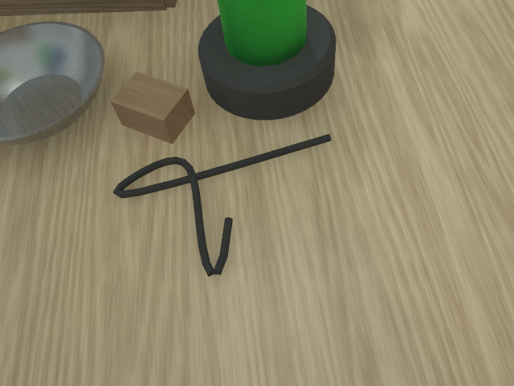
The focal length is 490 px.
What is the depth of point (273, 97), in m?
0.33
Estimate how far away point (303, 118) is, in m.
0.35
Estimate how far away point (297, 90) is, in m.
0.33
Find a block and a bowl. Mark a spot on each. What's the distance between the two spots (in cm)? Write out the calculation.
Block: at (153, 107), depth ≈ 33.2 cm
Bowl: at (46, 79), depth ≈ 38.8 cm
Offset in the image plane ≈ 10.3 cm
Depth offset = 38.8 - 33.2 = 5.6 cm
Distance = sqrt(offset in the image plane^2 + depth offset^2) = sqrt(10.3^2 + 5.6^2) = 11.7 cm
